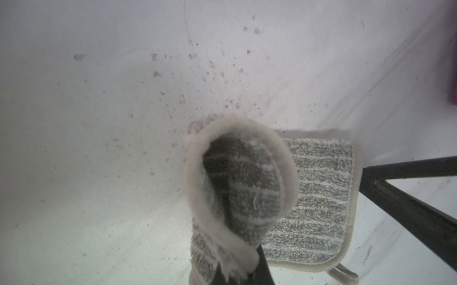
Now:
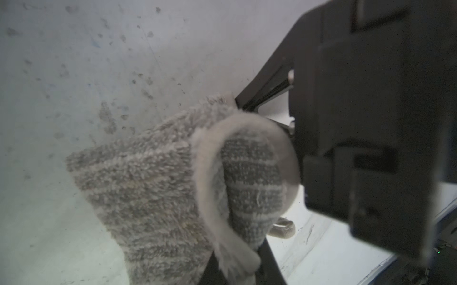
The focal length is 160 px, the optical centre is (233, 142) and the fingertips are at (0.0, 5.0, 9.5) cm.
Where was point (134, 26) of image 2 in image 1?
[231, 65]
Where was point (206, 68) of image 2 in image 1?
[281, 95]
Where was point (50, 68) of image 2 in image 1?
[175, 97]
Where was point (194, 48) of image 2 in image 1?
[273, 79]
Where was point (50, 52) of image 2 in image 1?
[176, 86]
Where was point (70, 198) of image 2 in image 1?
[175, 192]
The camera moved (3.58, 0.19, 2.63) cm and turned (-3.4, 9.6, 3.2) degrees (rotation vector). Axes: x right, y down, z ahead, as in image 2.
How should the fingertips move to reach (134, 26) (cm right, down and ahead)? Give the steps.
Match in image 1: (231, 65)
Lens distortion: small
With the camera's turn undone = (231, 65) rotated by (3.4, -9.6, -3.2) degrees = (199, 52)
Disparity in x = 199 - 134 = 65 px
Pixels from centre = 199 - 233 = -34 px
Depth = (focal length * move right - pixels from centre * move ahead) / disparity = (160 * 3.58 - (-34) * 2.63) / 65 = (572.8 - (-89.42)) / 65 = 662.22 / 65 = 10.2 cm
Right of the camera ≈ -6.3 cm
Down from the camera ≈ -6.9 cm
Offset = (right, down, depth) - fingertips = (-6.3, -6.9, 10.2) - (0.0, 5.0, 9.5) = (-6.3, -11.9, 0.7) cm
Would closing now pinch that exact spot? no
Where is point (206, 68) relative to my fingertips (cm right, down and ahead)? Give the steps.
Match in image 1: (281, 95)
Lens distortion: small
With the camera's turn undone = (281, 95) rotated by (3.4, -9.6, -3.2) degrees = (251, 84)
Disparity in x = 251 - 206 = 45 px
Pixels from centre = 251 - 233 = 18 px
Depth = (focal length * move right - pixels from centre * move ahead) / disparity = (160 * 3.58 - 18 * 2.63) / 45 = (572.8 - 47.34) / 45 = 525.46 / 45 = 11.7 cm
Right of the camera ≈ -2.0 cm
Down from the camera ≈ -5.0 cm
Offset = (right, down, depth) - fingertips = (-2.0, -5.0, 11.7) - (0.0, 5.0, 9.5) = (-2.0, -10.0, 2.2) cm
Would closing now pinch that exact spot? no
